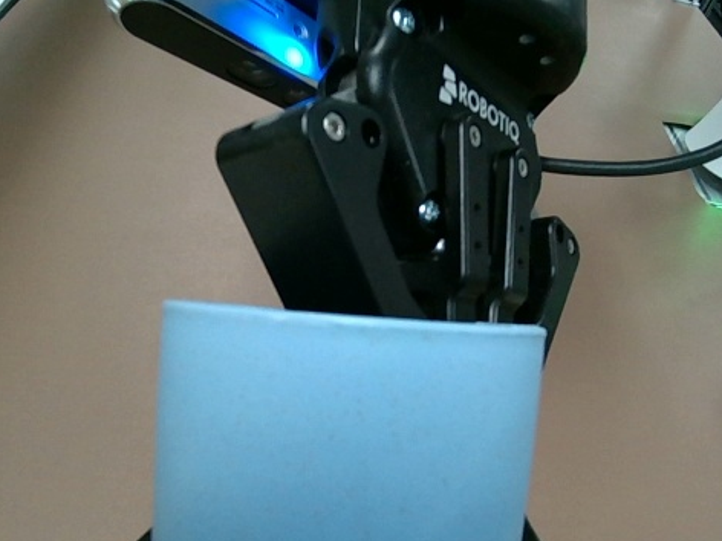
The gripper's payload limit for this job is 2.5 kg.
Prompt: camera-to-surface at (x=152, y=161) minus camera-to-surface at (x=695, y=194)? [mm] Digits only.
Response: -149

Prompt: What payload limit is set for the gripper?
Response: The payload limit is set to 2.5 kg.

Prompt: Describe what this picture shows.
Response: A black robotic gripper is seen behind a light blue cup-like object, with a plain brownish surface in the background.

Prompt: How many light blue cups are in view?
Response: Just one

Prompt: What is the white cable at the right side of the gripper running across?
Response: The cable at the right is black, not white, and it runs across the brownish surface.

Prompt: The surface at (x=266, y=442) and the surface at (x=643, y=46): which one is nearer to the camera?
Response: surface at (x=266, y=442)

